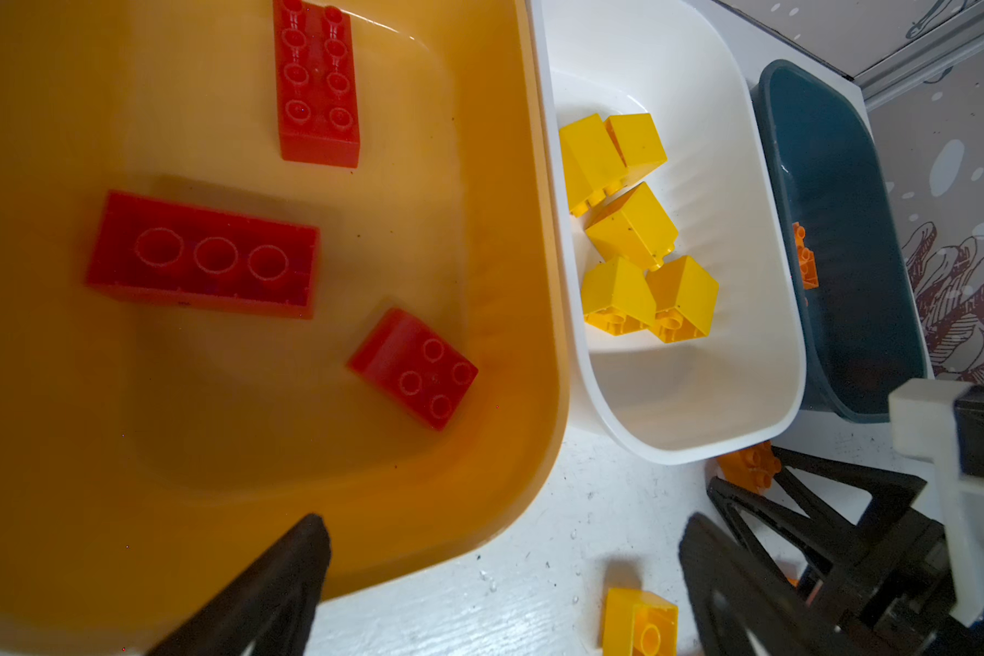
Is nudging the yellow lego seen at column 632, row 230 to the left in the camera frame the way to close the gap between it and the gripper? yes
For someone looking through this camera's viewfinder, is the white tray seen at column 695, row 399 on their left or right? right
To keep clear of the yellow brick seen at column 592, row 165, should the operator jog the gripper to the left or right, as seen in the camera image? left
Answer true or false: in the wrist camera view, the gripper is to the left of the yellow lego seen at column 632, row 230. true
